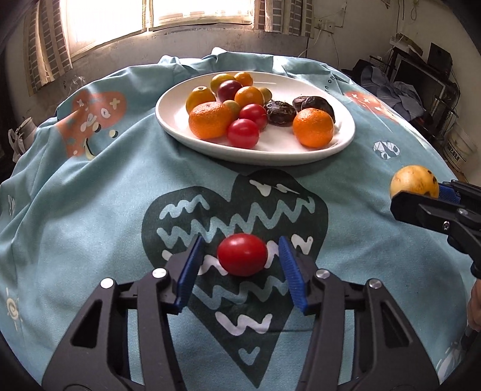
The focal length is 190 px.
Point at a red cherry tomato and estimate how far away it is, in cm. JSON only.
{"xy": [242, 255], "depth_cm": 10.2}
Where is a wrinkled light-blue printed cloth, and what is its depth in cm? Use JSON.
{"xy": [90, 210], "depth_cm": 13.1}
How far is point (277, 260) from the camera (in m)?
0.121
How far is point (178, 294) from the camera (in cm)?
6.6
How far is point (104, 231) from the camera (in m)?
0.118
